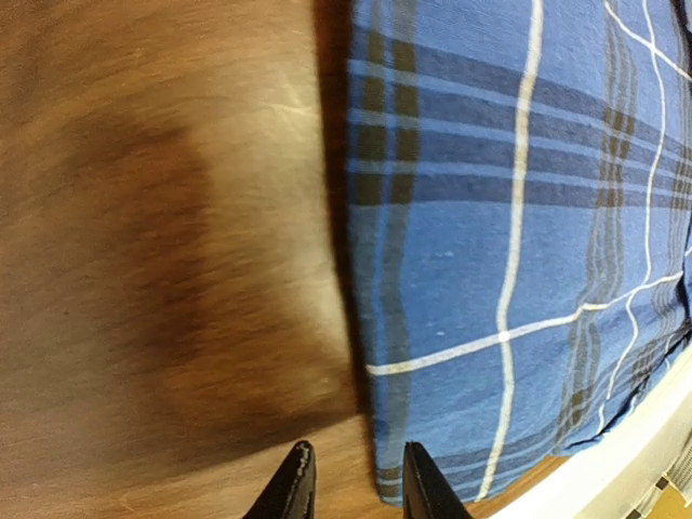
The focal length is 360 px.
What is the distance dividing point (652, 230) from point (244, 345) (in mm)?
192

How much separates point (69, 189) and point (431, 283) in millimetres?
92

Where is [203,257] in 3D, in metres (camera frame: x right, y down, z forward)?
(-0.034, -0.003, 0.078)

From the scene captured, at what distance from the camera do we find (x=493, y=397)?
11.8cm

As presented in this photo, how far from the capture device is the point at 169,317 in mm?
78

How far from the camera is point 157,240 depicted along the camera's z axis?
7.3 centimetres

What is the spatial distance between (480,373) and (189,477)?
0.328ft

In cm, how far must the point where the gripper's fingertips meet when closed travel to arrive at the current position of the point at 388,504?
5.5

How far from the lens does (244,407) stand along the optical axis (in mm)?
93

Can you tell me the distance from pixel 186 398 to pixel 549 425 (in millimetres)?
147

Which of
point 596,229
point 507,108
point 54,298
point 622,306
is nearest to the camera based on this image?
point 54,298

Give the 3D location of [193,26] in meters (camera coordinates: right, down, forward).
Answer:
(-0.035, -0.052, 0.061)

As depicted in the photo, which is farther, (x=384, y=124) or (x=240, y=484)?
(x=240, y=484)

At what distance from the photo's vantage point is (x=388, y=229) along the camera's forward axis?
0.088 m

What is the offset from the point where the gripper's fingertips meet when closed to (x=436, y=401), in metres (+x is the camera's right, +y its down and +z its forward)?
(0.025, -0.011, 0.017)

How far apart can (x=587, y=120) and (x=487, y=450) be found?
130 mm

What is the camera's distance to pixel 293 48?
7.0 centimetres

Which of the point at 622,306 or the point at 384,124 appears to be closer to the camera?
the point at 384,124

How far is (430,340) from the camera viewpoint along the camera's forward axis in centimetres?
10.2

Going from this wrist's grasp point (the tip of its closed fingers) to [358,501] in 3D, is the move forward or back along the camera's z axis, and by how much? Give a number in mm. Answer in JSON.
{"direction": "forward", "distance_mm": 30}

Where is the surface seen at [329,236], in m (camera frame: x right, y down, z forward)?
(-0.006, -0.008, 0.088)

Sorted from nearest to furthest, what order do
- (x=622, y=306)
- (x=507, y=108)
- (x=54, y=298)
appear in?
(x=54, y=298) < (x=507, y=108) < (x=622, y=306)

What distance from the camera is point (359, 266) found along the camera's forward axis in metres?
0.090

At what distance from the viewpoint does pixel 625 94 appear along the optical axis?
10.8cm

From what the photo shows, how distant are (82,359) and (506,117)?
13.0cm

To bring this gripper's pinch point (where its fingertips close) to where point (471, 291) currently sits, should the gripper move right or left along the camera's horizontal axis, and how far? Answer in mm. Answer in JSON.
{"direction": "right", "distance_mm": 33}
